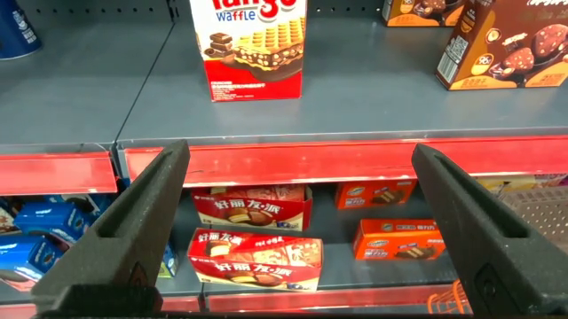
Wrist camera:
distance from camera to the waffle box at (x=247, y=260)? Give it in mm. About 482 mm from the camera.
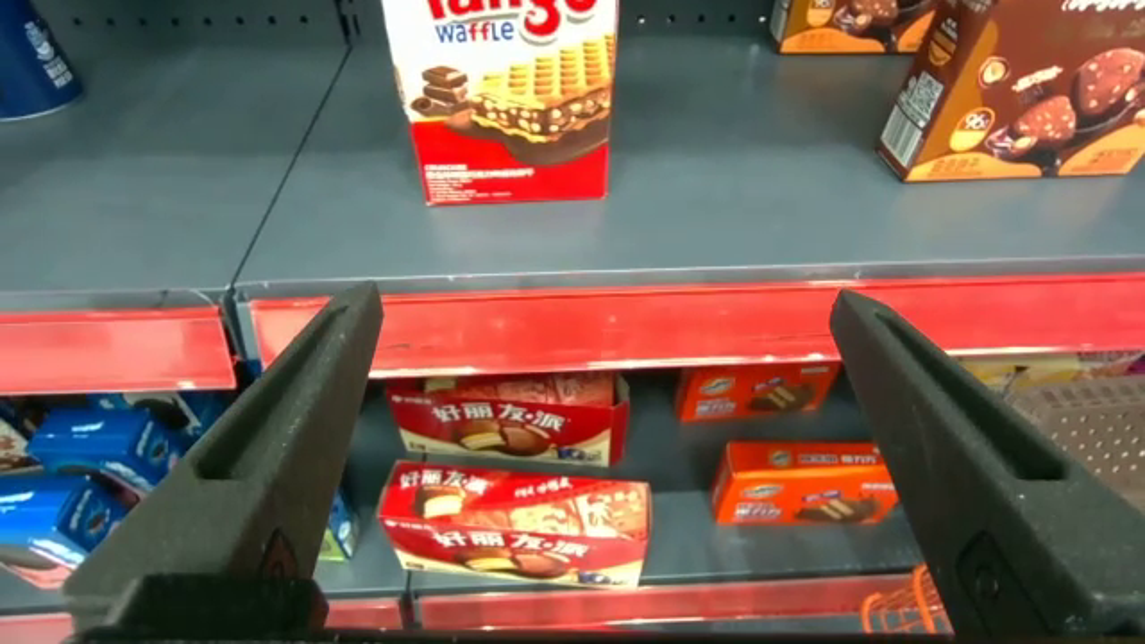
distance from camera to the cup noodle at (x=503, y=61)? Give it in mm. About 243 mm from the camera.
